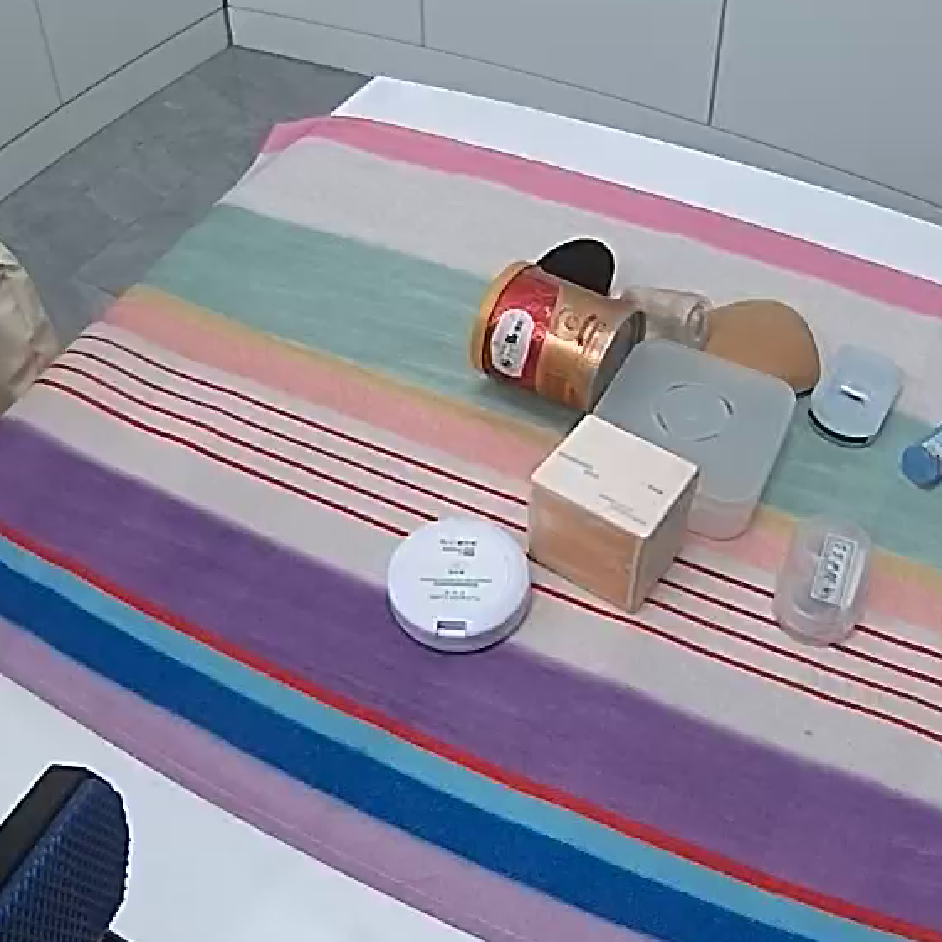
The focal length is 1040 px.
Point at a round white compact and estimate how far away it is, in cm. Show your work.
Pixel: (459, 588)
Edges: (385, 584), (531, 584)
Size in the image = 531 − 385 = 146 px
Physical size ≈ 5.7 cm
Depth = focal length × physical size / size in the image = 1040 × 5.7 / 146 = 40.6 cm
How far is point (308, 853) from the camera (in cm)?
34.2
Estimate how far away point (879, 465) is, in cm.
46.4
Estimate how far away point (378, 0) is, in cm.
145.7
